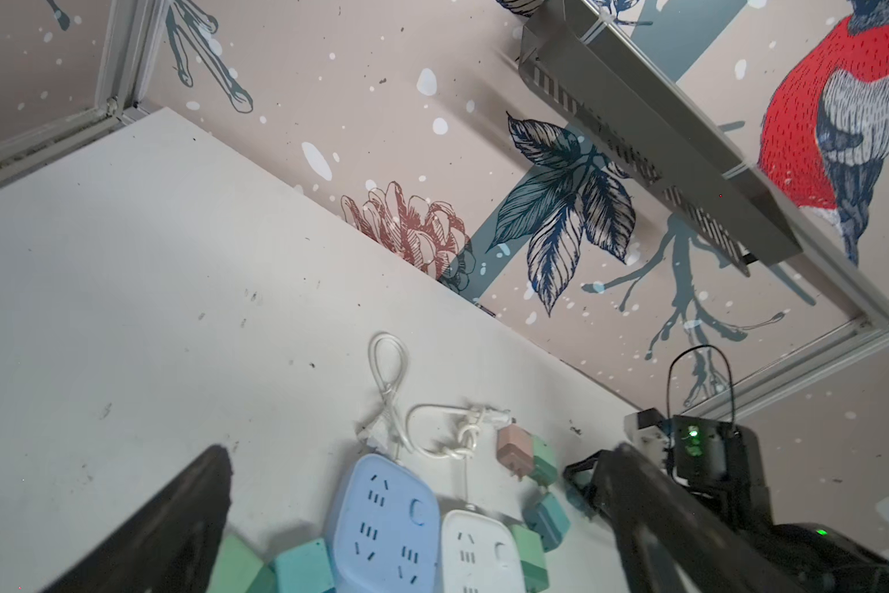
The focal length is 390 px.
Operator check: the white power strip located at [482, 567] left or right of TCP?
right
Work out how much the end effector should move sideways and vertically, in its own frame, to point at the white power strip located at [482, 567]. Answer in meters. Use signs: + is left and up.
-0.063, -0.323
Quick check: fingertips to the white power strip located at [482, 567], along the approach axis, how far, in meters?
0.131
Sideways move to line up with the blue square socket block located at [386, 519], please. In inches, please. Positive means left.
0.9
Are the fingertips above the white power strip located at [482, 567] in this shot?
yes
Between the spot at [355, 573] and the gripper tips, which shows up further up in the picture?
the gripper tips
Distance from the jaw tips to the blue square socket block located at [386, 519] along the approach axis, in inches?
5.4
